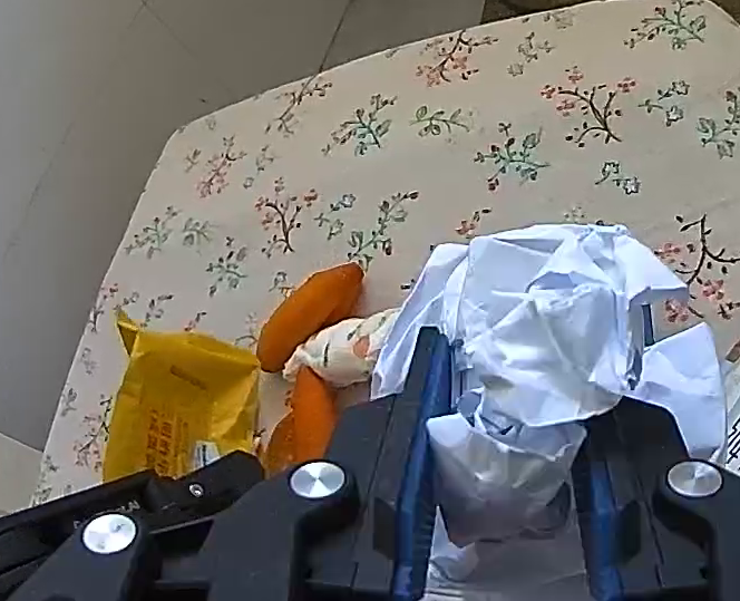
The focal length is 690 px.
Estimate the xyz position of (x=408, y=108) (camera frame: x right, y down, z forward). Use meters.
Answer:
(0.023, -0.118, 0.415)

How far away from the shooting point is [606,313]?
9.8cm

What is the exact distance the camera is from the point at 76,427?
477 mm

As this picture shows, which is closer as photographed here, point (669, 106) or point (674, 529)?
point (674, 529)

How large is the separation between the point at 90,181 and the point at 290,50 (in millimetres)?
386

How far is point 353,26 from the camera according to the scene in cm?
100.8

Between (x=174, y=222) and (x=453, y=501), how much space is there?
1.524ft

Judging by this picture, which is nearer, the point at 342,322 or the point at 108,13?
the point at 342,322

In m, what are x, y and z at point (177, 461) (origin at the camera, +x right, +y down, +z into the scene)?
(-0.083, 0.070, 0.282)

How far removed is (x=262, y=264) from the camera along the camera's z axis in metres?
0.430

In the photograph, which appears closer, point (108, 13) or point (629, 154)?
point (629, 154)

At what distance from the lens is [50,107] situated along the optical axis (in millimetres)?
637

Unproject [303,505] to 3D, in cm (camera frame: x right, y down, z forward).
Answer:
(-0.8, 2.4, 8.0)

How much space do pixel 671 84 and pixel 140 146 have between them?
0.591 m

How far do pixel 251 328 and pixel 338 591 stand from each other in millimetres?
349

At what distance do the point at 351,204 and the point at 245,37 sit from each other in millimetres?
563

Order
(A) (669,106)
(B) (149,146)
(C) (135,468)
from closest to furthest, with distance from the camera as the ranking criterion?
1. (C) (135,468)
2. (A) (669,106)
3. (B) (149,146)

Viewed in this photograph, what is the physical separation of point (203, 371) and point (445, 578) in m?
0.204

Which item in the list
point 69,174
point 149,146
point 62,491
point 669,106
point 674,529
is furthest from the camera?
point 149,146

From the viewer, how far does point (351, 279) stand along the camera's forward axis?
0.357 m

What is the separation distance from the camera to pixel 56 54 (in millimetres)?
634

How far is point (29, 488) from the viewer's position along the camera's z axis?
49.8 centimetres

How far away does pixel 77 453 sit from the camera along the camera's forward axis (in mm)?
465
